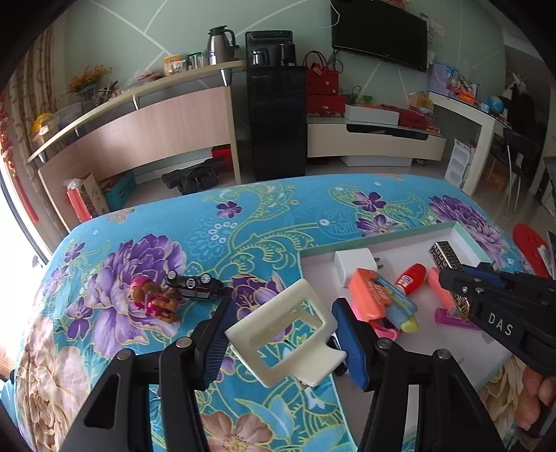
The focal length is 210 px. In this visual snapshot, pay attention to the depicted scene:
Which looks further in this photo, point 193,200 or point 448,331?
point 193,200

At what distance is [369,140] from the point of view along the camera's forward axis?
4.055ft

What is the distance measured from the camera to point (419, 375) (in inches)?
2.19

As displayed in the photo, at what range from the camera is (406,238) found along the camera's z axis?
27.3cm

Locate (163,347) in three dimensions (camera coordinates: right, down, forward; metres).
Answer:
(-0.130, 0.112, 0.187)

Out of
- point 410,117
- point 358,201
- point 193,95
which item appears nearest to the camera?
point 358,201

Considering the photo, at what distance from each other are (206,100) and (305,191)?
3.647 feet

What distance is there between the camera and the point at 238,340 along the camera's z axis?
8.1cm

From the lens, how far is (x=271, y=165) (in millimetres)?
1237

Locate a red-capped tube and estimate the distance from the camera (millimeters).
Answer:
(411, 277), 217 millimeters

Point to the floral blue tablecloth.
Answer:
(242, 222)

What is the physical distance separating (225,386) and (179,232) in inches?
9.60

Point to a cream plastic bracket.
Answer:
(284, 330)

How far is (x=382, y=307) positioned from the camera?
0.513 feet

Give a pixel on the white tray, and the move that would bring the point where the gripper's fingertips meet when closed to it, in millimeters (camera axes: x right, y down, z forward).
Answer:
[381,240], offset (134, -41, 135)

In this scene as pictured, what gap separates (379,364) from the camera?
6.4cm

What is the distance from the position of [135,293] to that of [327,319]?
0.215m

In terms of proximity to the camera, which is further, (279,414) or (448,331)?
(448,331)

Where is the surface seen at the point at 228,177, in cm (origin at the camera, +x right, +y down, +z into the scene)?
(-33.9, -43.1, 127.5)

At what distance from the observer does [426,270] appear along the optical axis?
0.224 meters

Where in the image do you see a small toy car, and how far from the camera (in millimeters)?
[193,285], 219 millimeters

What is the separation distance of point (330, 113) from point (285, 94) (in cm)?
43.2
